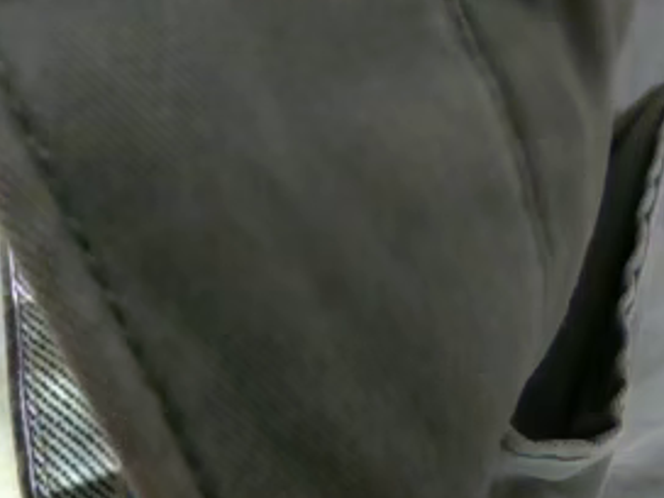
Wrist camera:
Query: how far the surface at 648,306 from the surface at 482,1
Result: 98 mm
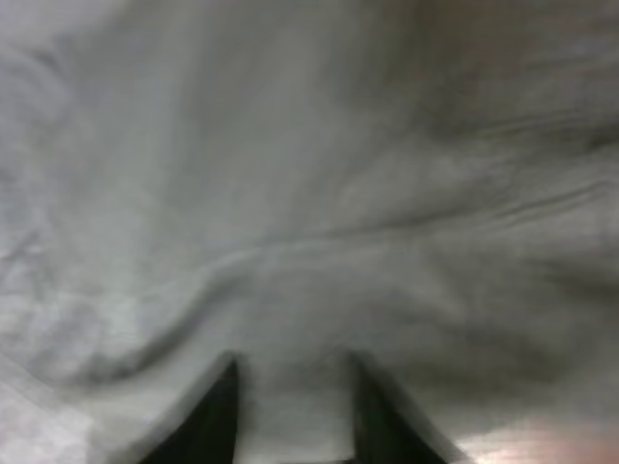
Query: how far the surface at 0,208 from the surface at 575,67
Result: 236 mm
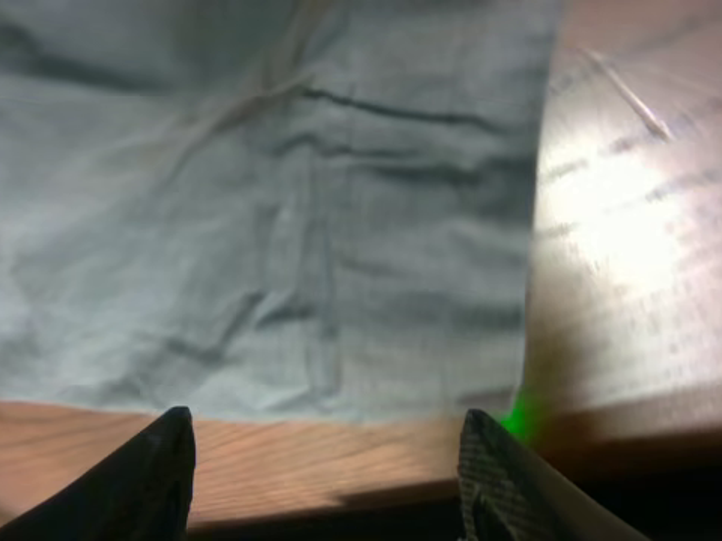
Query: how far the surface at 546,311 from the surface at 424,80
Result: 79 mm
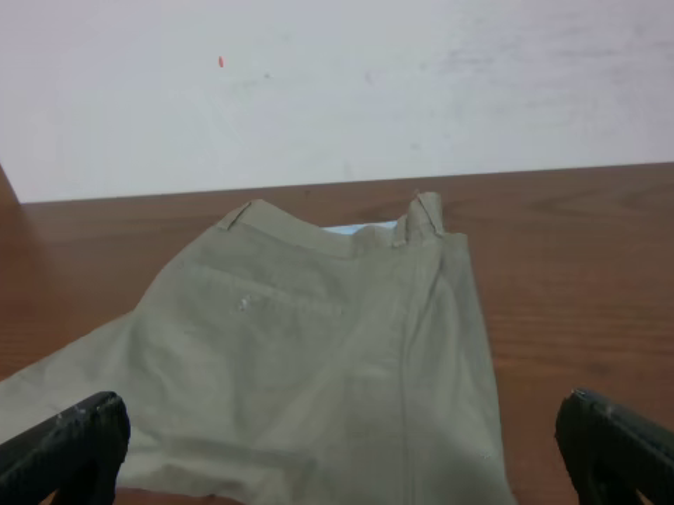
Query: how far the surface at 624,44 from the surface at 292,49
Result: 380 mm
